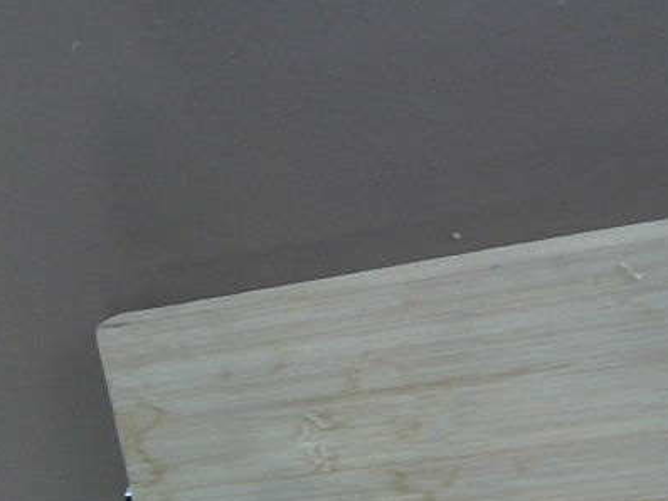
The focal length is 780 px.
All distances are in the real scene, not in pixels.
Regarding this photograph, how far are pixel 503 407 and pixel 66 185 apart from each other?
174mm

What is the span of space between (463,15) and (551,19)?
0.093 ft

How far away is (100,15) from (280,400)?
150 mm

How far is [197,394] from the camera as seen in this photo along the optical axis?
0.881ft

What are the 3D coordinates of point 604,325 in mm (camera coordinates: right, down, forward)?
(83, 23, 237)

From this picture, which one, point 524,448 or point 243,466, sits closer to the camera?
point 524,448

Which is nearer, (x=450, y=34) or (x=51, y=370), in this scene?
(x=450, y=34)

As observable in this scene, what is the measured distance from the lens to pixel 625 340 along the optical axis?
237mm

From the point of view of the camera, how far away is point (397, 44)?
25.7 centimetres

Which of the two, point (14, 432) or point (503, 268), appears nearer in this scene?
point (503, 268)

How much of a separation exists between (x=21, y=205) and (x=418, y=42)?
15.9 cm

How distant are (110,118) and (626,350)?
19.3 centimetres

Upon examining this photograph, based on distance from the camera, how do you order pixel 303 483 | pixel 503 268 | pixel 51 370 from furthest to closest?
pixel 51 370 → pixel 303 483 → pixel 503 268

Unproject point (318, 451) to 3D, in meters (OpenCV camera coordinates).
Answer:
(-0.005, 0.066, 0.262)

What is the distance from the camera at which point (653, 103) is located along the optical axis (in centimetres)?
24.3

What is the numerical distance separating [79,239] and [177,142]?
0.053 meters

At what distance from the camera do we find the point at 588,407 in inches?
9.50

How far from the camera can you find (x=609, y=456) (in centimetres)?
24.2

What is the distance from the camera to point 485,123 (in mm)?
255

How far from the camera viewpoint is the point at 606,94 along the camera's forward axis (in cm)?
24.6

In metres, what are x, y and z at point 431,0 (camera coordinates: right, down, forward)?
(0.032, -0.083, 0.253)

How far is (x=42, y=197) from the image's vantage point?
29.3 cm

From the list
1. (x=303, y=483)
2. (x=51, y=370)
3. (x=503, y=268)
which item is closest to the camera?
(x=503, y=268)
